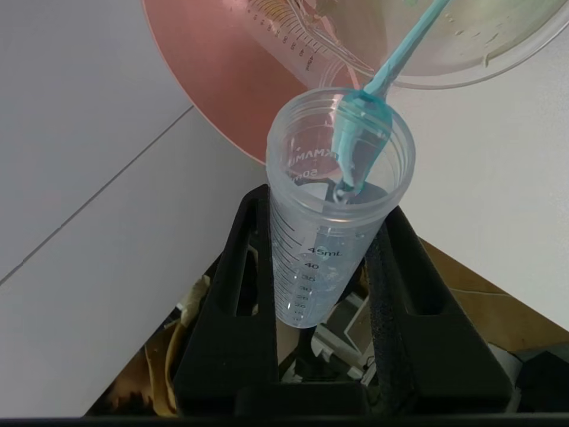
range to the pink bowl at (x=218, y=77) - 10.6 inches
camera proximity pixel (x=80, y=249) vs pixel (x=451, y=381) - pixel (x=451, y=381)
lens-to-pixel (x=240, y=341) distance - 2.9 inches
which nearer pixel (x=191, y=182) vs pixel (x=383, y=233) - pixel (x=383, y=233)
real distance pixel (x=80, y=249) to the pink bowl at (x=218, y=77) - 9.7 inches
est. distance pixel (x=451, y=381) to pixel (x=191, y=182) - 18.9 inches
viewer distance to pixel (x=208, y=320) - 3.1 inches
